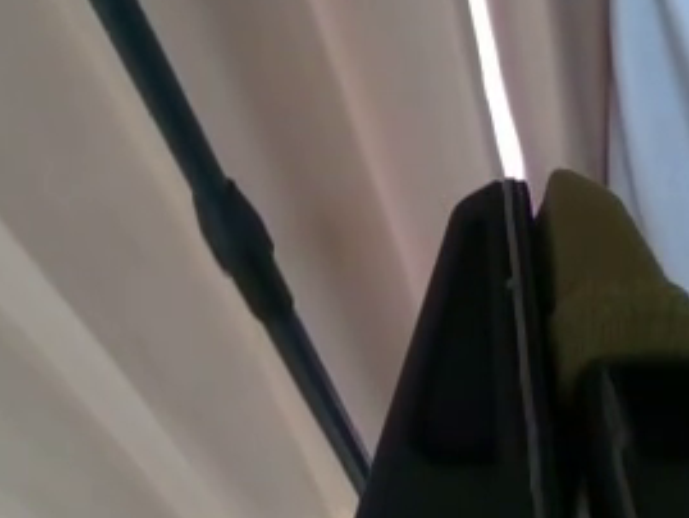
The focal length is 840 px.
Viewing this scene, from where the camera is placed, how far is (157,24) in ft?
1.95

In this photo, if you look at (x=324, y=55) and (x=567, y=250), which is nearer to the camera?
(x=567, y=250)

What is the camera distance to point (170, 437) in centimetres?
93.5

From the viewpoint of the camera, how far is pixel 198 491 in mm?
1051

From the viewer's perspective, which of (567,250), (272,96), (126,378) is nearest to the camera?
(567,250)

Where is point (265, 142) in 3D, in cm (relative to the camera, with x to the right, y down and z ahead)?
(-6.3, -9.5, 69.9)

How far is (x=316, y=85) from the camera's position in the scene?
0.70m

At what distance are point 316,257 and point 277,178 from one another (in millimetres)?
104

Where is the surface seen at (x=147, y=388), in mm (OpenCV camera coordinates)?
(-194, 128, 880)

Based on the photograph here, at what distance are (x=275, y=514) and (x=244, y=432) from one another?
18.5cm

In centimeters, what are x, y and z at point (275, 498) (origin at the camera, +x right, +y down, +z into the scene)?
(-8.7, 30.8, 111.6)

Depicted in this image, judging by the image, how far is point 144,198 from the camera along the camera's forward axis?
76.8cm

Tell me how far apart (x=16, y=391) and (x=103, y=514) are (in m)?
0.27

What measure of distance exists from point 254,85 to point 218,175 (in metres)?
0.22

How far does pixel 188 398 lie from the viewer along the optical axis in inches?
36.24

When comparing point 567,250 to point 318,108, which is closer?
point 567,250

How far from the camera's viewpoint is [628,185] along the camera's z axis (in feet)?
2.23

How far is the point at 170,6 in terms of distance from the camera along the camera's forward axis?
59.5cm

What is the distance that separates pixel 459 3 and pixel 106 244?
0.38 m

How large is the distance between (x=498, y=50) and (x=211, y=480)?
24.84 inches

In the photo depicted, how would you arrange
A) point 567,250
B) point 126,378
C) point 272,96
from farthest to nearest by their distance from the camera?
1. point 126,378
2. point 272,96
3. point 567,250

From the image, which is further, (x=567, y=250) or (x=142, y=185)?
(x=142, y=185)

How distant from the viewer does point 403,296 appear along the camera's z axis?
89.6cm
